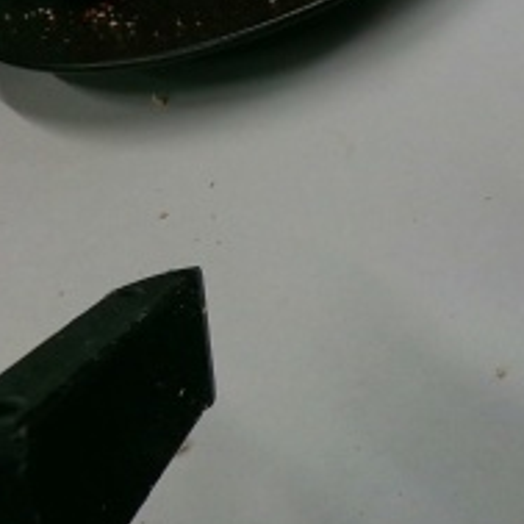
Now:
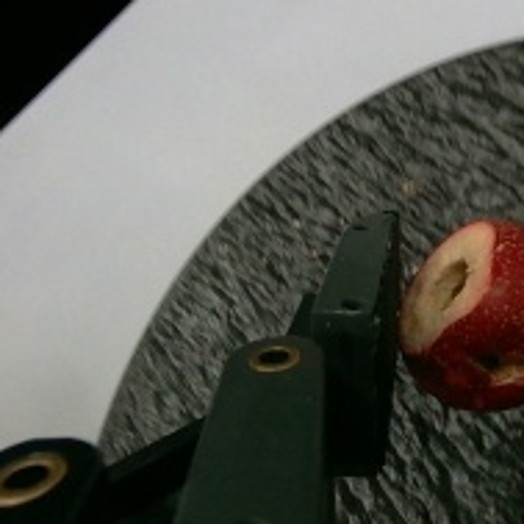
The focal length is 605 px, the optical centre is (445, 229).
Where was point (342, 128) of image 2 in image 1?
out of view
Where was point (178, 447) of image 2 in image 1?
on the gripper
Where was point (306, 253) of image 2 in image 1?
out of view
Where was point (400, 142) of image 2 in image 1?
out of view
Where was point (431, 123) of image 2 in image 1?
out of view
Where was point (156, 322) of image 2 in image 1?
out of view
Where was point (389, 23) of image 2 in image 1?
out of view
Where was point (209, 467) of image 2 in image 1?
on the gripper
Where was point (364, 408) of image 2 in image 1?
on the gripper
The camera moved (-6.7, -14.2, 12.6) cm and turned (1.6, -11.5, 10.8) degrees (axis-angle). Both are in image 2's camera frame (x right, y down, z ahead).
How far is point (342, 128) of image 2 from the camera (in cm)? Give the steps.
In image 1: out of view, so can't triangulate
Depth by eye: about 19.3 cm
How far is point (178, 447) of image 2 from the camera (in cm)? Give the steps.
In image 1: it moves with the camera, so can't triangulate
Depth by eye: about 6.8 cm
